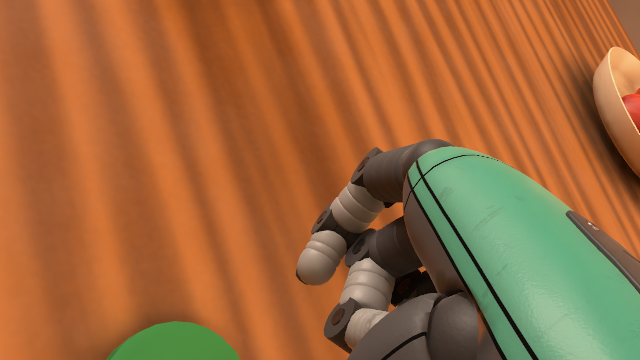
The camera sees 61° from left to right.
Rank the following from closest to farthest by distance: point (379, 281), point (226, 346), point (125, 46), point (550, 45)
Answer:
point (379, 281) < point (226, 346) < point (125, 46) < point (550, 45)

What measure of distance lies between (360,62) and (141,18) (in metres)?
0.176

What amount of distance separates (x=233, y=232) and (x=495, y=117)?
0.335 m

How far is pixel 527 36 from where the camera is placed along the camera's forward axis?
67.2cm

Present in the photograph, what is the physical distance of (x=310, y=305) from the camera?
29.2 cm

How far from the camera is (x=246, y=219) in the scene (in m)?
0.291

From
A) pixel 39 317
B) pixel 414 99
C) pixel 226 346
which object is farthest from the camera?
pixel 414 99

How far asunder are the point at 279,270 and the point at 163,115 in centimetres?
10.3

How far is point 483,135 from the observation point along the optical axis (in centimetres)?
49.3

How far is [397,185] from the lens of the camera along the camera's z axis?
0.153 meters

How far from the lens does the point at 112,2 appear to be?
0.297 meters

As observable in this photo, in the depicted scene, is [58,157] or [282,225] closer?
[58,157]

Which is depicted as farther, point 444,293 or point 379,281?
point 379,281

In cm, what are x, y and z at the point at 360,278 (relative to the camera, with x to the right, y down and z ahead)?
(1.3, 3.2, 17.5)

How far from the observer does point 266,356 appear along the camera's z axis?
0.863ft

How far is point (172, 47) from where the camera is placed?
31.0 centimetres

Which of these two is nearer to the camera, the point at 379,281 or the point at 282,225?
the point at 379,281

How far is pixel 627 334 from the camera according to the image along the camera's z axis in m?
0.077

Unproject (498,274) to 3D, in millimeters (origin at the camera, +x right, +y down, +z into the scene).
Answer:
(31, 16, 93)

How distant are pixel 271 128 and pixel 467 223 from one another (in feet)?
0.773

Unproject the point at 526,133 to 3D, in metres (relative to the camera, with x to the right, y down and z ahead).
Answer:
(0.210, -0.047, 0.551)

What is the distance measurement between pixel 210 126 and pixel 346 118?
11.2 centimetres

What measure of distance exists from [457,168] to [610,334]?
0.053 meters
